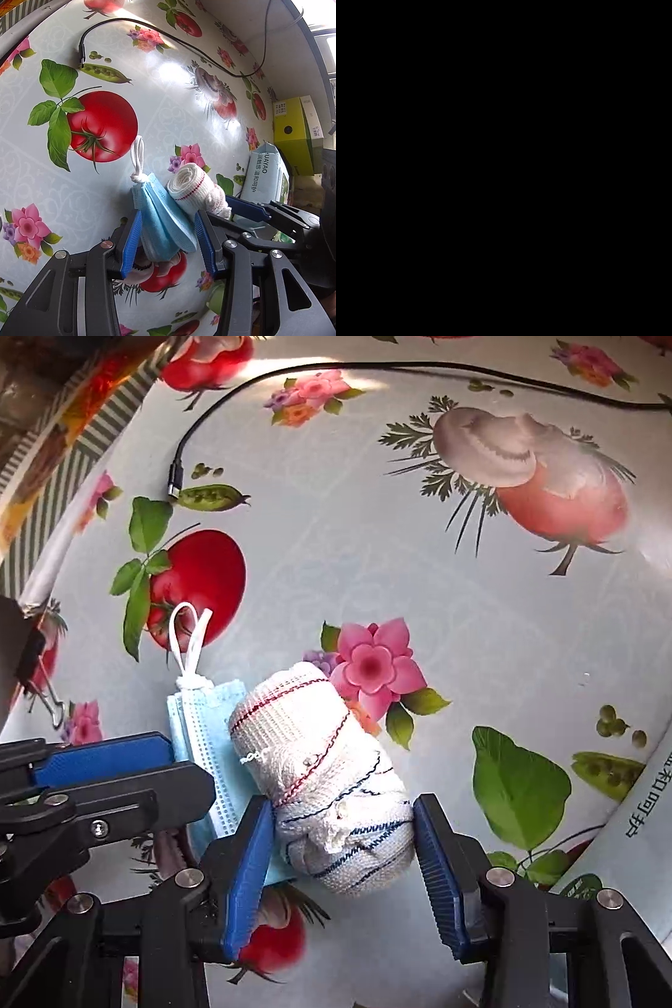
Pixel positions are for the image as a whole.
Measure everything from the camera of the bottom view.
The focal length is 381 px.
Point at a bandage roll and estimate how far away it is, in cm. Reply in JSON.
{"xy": [323, 781], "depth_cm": 11.0}
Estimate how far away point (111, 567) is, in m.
0.203
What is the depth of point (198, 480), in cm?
18.5
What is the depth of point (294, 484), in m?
0.167
